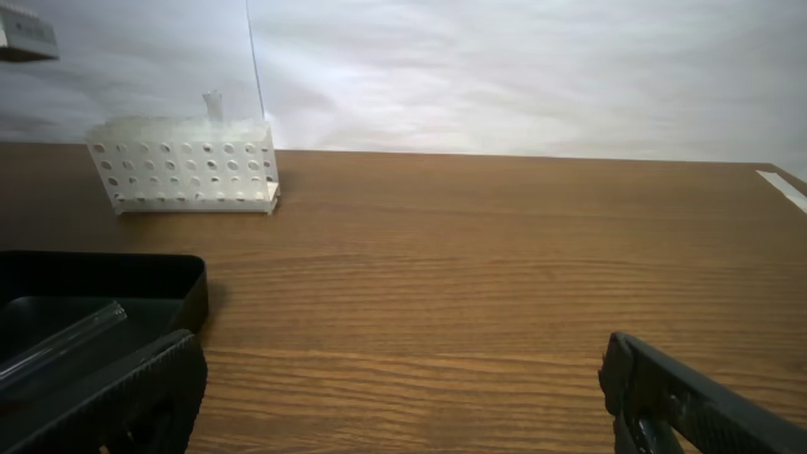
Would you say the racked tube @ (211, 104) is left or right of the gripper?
left
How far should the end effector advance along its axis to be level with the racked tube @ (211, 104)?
35.8 cm
